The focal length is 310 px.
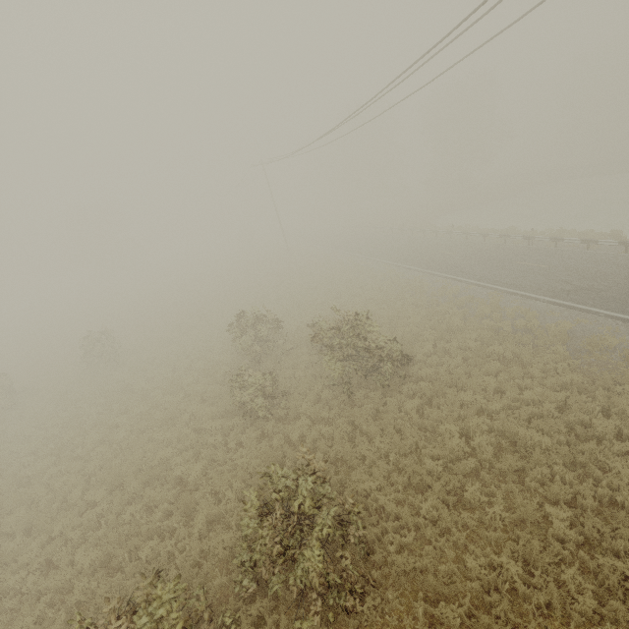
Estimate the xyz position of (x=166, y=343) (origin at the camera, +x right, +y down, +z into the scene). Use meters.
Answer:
(-11.48, 2.25, 24.41)

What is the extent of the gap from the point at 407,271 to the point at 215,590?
22.8 meters

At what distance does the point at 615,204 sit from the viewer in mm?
30219

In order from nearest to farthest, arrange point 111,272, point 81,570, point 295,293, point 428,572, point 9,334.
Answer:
point 428,572 → point 81,570 → point 295,293 → point 9,334 → point 111,272

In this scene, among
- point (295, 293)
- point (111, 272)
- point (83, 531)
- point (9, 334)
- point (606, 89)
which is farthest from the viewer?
point (111, 272)

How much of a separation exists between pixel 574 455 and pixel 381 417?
5.36 meters

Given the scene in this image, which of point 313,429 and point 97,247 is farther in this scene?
point 97,247

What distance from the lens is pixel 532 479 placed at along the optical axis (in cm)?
825

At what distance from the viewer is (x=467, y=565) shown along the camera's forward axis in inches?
275

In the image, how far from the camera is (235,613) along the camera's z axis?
7.05 metres

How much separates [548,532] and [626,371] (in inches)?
281

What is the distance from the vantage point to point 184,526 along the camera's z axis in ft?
31.8

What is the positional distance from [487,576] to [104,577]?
9810 millimetres

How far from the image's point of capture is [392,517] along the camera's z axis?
26.8 feet

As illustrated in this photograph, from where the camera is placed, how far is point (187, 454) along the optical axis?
12219 millimetres

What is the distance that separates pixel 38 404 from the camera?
19.6 meters

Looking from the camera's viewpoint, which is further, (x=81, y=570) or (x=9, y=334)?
(x=9, y=334)

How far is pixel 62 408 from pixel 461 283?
1014 inches

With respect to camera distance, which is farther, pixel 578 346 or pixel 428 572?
pixel 578 346

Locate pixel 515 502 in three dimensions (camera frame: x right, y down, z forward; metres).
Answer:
(5.00, 4.68, 7.83)
